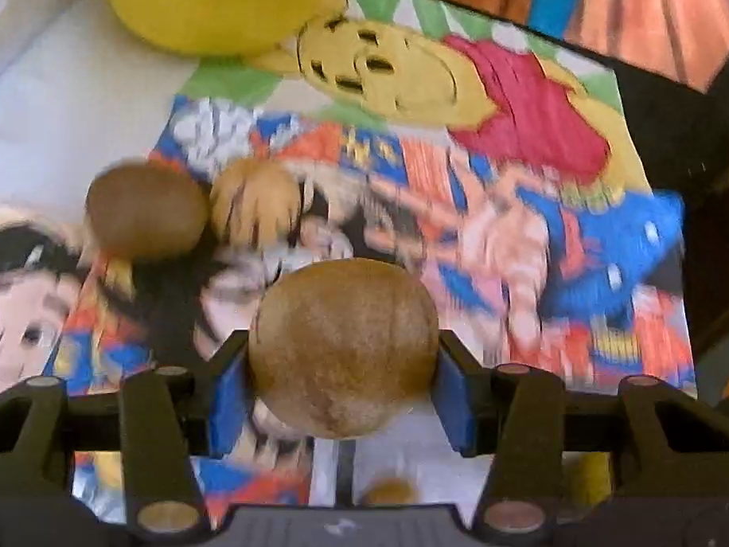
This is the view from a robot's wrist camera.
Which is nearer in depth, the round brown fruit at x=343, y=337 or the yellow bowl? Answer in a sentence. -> From the camera's viewpoint, the closer of the round brown fruit at x=343, y=337 and the yellow bowl is the round brown fruit.
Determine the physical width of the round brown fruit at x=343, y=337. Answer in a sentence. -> In reality, the round brown fruit at x=343, y=337 is 4 cm wide.
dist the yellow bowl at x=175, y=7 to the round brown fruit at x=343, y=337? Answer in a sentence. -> The 3D distance between the yellow bowl at x=175, y=7 and the round brown fruit at x=343, y=337 comes to 31 cm.
